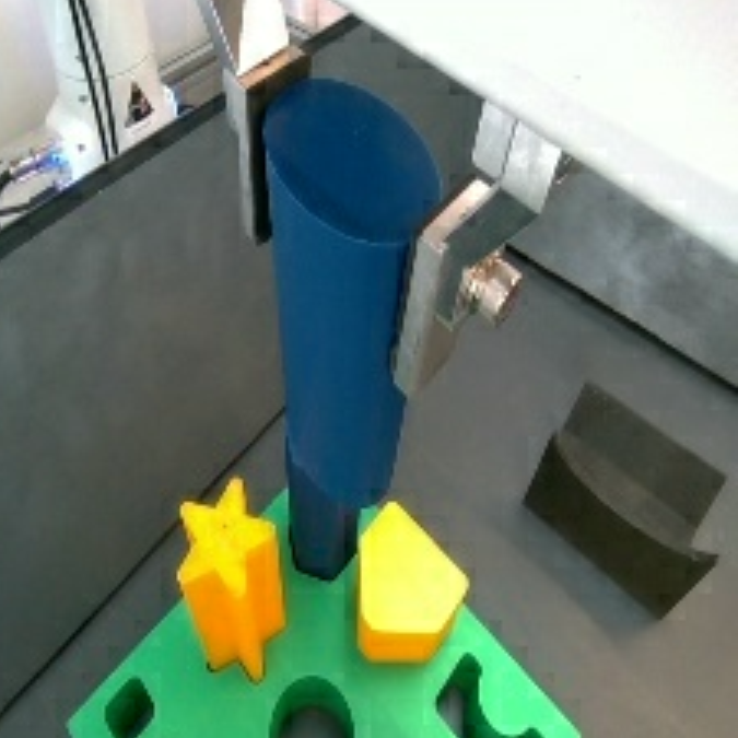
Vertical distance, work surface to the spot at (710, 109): 36.8 centimeters
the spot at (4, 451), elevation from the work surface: 9.2 centimeters
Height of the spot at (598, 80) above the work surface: 36.7 centimeters
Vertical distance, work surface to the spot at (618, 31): 37.0 centimeters
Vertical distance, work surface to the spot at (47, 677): 0.0 centimeters
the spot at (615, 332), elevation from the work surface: 0.0 centimeters
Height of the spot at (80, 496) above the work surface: 5.1 centimeters
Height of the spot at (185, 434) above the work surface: 3.5 centimeters
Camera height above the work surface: 39.7 centimeters
